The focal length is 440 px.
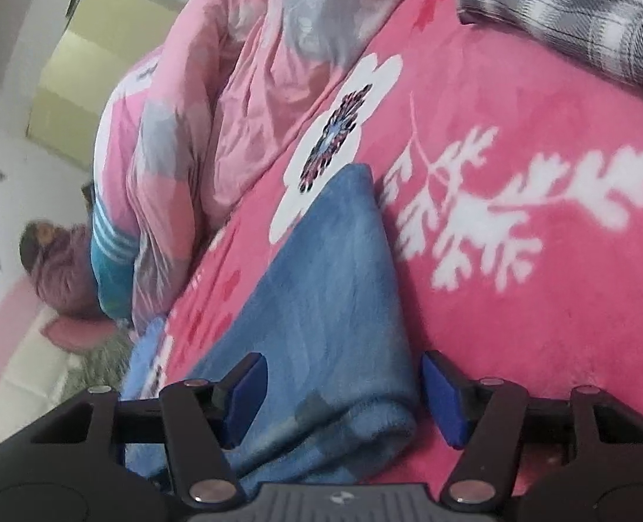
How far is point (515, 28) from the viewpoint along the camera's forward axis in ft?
0.671

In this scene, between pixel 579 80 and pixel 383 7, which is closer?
pixel 579 80

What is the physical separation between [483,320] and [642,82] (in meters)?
0.093

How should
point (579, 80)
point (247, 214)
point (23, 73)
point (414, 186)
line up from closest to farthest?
point (579, 80)
point (414, 186)
point (247, 214)
point (23, 73)

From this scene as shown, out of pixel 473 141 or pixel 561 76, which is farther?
pixel 473 141

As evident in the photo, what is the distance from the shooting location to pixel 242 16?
31.04 inches

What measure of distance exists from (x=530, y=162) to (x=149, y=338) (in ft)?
3.110

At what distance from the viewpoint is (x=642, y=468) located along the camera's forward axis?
0.166 feet

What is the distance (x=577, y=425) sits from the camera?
6.9 centimetres

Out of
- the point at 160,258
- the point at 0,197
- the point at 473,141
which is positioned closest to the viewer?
the point at 473,141

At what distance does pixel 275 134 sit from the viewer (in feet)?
2.126

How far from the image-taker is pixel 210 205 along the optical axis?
0.883 metres

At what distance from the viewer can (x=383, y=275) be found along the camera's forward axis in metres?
0.183

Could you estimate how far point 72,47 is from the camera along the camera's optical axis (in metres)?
1.899

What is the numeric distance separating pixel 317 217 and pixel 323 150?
230mm

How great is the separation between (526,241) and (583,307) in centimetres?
3.5

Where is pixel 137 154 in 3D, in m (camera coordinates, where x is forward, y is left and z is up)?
(0.844, 0.384, 0.221)

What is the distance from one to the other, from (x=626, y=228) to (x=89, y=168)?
2.700 metres

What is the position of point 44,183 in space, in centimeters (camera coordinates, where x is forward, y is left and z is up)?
(202.8, 150.6, 41.8)

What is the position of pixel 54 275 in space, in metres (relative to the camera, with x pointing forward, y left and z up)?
(1.339, 0.934, -0.049)

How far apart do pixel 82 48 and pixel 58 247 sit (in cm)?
124.3

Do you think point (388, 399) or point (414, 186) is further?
point (414, 186)

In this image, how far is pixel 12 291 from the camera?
1.427 metres
